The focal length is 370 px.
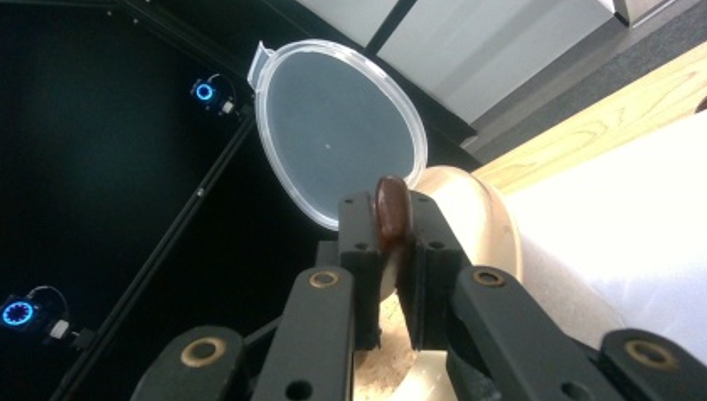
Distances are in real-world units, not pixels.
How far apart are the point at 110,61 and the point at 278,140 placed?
4.220 ft

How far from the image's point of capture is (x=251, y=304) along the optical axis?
1.23 m

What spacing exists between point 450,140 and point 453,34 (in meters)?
0.55

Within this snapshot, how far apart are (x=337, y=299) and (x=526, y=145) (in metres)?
0.47

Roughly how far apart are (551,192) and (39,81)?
1.41 metres

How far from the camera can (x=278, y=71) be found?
0.24m

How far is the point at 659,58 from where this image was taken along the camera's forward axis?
1.29 metres

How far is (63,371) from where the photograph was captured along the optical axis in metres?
0.94

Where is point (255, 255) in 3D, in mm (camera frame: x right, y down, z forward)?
(-346, 193, 1286)

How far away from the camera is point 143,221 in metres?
1.13

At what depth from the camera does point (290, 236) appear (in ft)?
4.52

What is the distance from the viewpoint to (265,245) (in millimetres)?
1315

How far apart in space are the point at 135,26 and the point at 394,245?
1.61 meters

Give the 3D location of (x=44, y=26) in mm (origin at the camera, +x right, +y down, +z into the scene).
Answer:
(-989, -559, 1158)

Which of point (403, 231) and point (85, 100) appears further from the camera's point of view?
point (85, 100)

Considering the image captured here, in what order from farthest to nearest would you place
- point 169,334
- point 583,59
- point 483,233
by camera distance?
point 583,59, point 169,334, point 483,233

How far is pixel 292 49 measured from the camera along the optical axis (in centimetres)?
22.6

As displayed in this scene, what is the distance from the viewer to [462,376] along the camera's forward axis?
7.2 cm

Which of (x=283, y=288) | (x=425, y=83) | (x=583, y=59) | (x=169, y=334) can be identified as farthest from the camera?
(x=425, y=83)

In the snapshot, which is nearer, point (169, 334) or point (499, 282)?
point (499, 282)

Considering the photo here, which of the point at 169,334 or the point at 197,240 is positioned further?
the point at 197,240

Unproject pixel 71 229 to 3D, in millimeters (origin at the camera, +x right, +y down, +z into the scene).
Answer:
(-804, 84, 1031)

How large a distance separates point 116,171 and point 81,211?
0.521 feet
